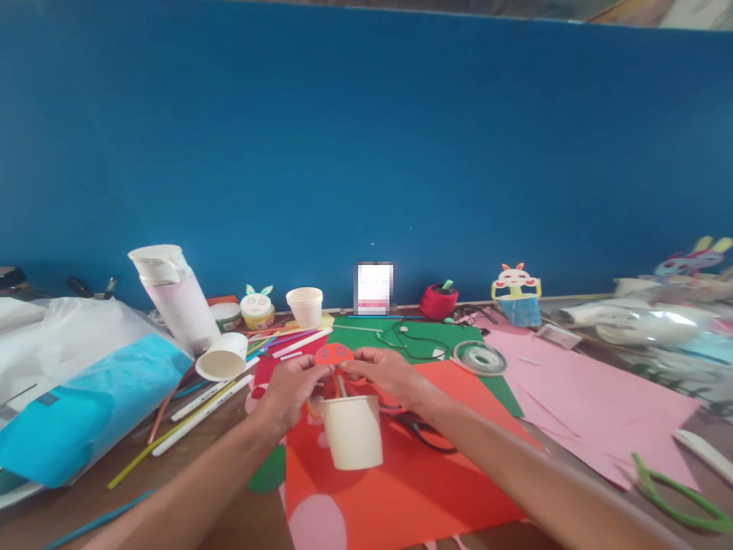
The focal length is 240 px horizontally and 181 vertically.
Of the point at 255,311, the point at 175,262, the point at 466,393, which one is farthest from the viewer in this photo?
the point at 255,311

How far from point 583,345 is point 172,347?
0.697 meters

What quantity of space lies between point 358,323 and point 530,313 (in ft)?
1.079

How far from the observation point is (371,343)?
0.452m

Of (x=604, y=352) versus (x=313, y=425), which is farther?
(x=604, y=352)

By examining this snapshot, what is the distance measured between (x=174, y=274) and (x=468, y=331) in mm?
526

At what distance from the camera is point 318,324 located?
0.486 metres

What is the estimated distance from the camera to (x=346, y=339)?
459 millimetres

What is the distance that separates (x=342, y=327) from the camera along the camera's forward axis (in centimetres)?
49.1

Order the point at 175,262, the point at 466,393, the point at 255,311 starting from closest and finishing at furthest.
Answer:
the point at 175,262 → the point at 466,393 → the point at 255,311

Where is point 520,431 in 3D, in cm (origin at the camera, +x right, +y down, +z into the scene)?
(19.1, 26.2, 33.0)

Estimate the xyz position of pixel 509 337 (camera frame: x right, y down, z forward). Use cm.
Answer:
(27.2, 16.1, 50.5)

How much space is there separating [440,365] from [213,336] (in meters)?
0.394

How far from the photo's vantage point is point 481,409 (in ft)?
1.161

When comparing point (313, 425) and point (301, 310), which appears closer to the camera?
point (313, 425)

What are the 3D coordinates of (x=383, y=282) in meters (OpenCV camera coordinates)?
(0.031, 0.022, 0.496)

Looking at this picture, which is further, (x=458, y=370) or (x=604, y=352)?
(x=604, y=352)

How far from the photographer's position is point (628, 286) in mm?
618

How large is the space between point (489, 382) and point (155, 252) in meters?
0.547

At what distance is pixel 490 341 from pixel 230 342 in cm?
47.6

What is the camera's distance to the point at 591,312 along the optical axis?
0.513 metres

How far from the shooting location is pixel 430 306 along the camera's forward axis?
536 mm

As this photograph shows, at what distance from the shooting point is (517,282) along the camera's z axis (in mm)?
542
